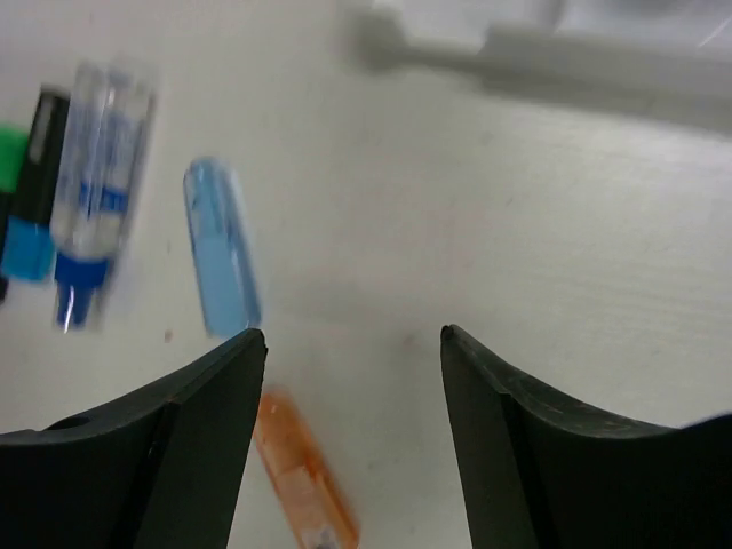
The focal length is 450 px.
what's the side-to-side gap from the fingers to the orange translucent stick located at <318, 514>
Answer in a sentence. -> Measured left/right from the fingertips, the orange translucent stick located at <318, 514> sits 1.8 cm left.
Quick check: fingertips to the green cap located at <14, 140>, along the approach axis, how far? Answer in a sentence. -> The remaining forward travel before the fingers are even with the green cap located at <14, 140> is 13.2 cm.
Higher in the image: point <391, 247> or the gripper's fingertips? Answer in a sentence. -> Point <391, 247> is higher in the image.
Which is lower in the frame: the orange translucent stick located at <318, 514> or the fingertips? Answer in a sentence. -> The orange translucent stick located at <318, 514> is lower in the frame.
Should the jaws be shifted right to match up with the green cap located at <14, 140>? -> No.
